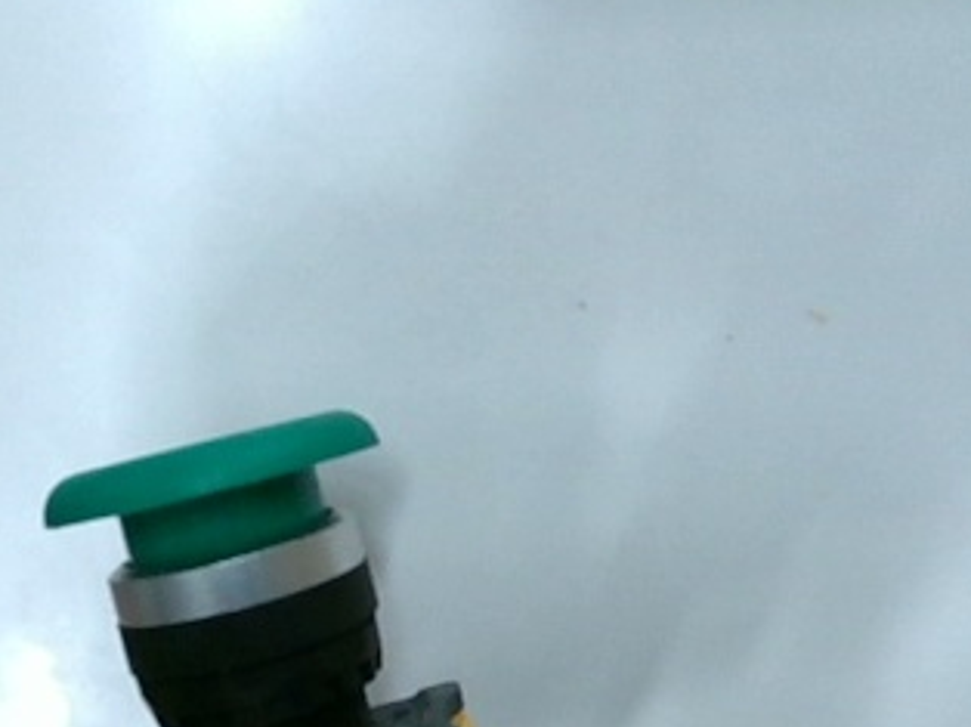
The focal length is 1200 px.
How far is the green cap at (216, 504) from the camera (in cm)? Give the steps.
Real span ≈ 1.3 cm
Opposite edges: (201, 442), (230, 556)
Span in pixels = √((230 − 201)² + (556 − 442)²) = 118 px
Depth = focal length × real span ÷ span in pixels = 1200 × 1.3 ÷ 118 = 13.2 cm
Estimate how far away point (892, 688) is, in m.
0.242
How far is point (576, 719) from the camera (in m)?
0.244
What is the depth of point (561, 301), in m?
0.228
